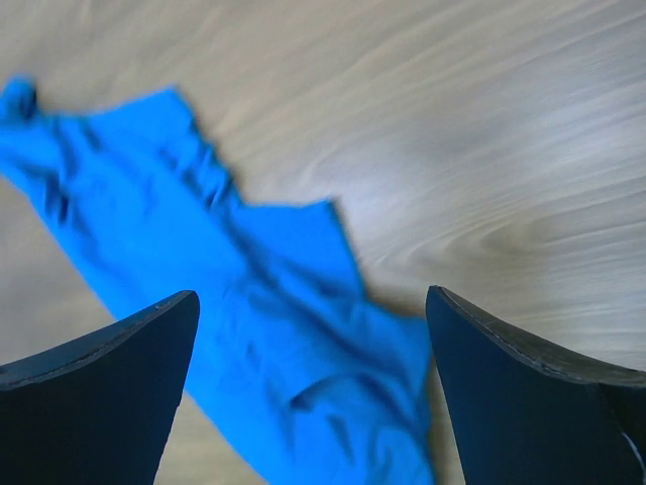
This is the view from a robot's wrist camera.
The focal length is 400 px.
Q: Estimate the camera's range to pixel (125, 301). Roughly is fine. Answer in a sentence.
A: The range from the camera to pixel (125, 301) is 36 centimetres.
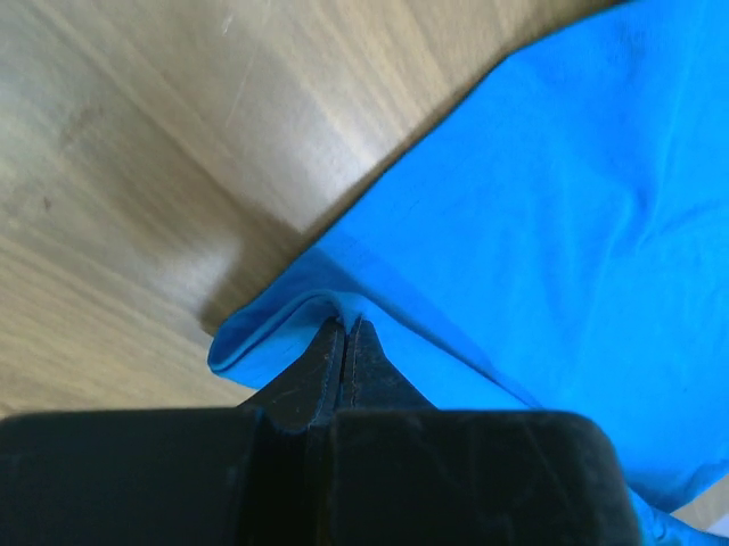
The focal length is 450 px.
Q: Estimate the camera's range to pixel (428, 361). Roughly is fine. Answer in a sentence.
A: The range from the camera to pixel (428, 361) is 23 centimetres.
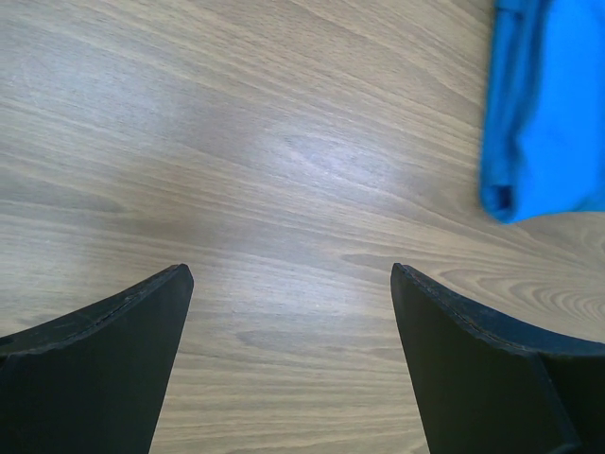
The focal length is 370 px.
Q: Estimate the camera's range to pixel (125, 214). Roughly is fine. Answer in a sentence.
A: The range from the camera to pixel (125, 214) is 21 centimetres.
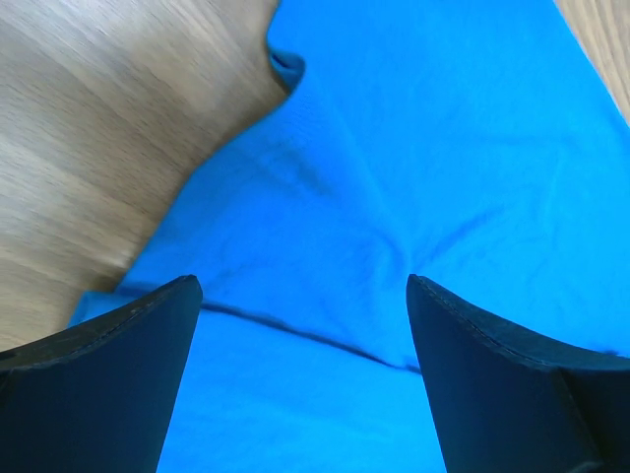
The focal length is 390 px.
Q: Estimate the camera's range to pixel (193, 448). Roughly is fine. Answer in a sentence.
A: The range from the camera to pixel (193, 448) is 22 centimetres.
